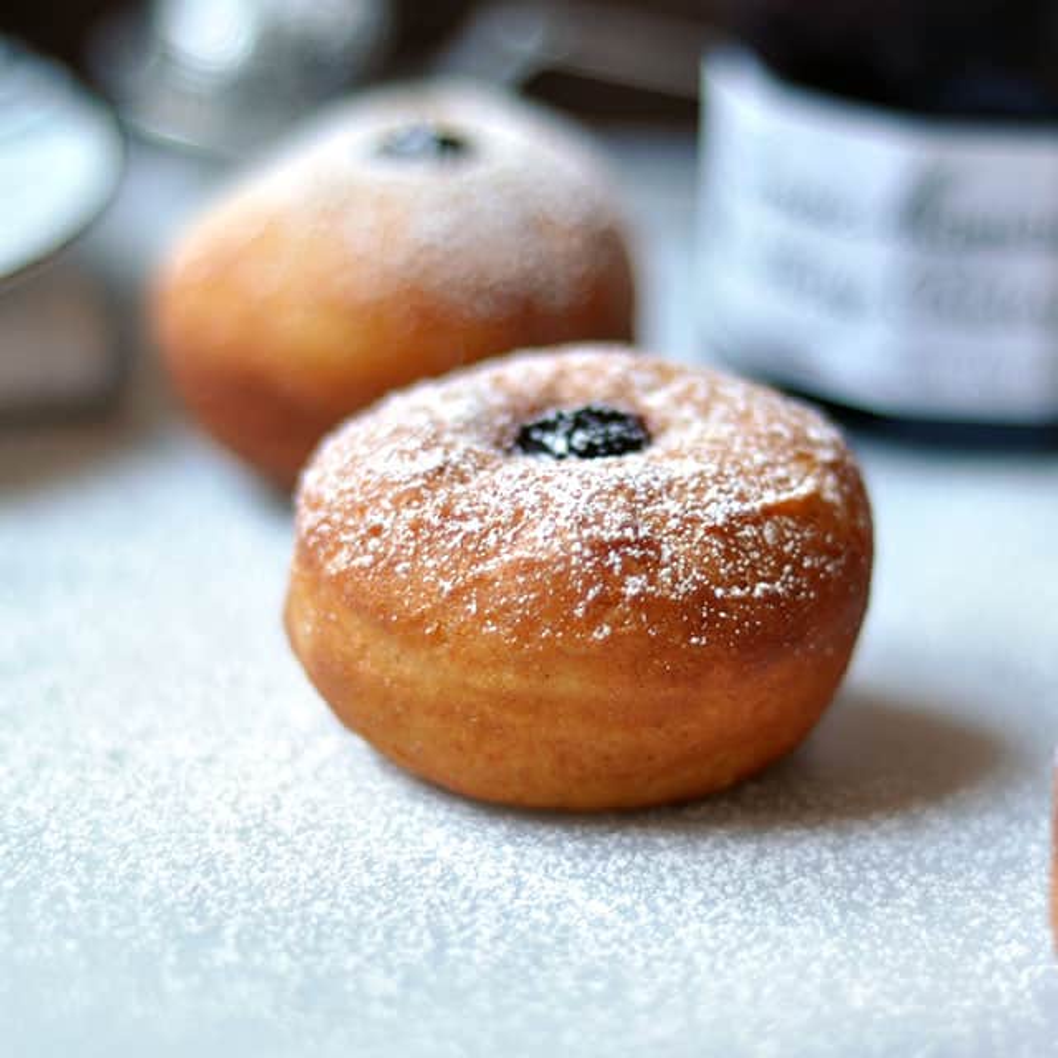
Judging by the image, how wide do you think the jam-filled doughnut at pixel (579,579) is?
7.9 centimetres

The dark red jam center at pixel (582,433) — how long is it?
1.9 centimetres

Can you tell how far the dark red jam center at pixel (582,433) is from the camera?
38.0 centimetres

